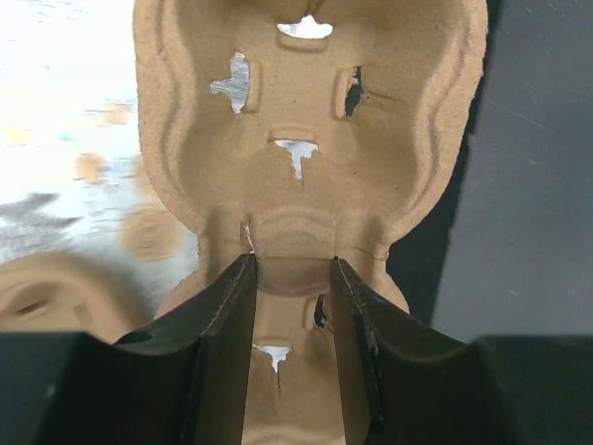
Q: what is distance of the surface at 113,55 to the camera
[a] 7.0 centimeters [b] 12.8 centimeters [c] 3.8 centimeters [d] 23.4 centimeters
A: [d] 23.4 centimeters
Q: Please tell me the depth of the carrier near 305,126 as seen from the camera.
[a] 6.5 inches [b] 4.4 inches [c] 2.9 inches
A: [a] 6.5 inches
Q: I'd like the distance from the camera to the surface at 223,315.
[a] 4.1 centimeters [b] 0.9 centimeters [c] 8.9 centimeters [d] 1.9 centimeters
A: [c] 8.9 centimeters
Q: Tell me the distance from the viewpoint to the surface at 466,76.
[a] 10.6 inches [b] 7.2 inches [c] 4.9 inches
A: [c] 4.9 inches
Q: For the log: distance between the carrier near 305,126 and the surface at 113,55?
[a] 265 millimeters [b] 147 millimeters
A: [b] 147 millimeters
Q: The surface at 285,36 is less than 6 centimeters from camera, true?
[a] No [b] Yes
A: [a] No
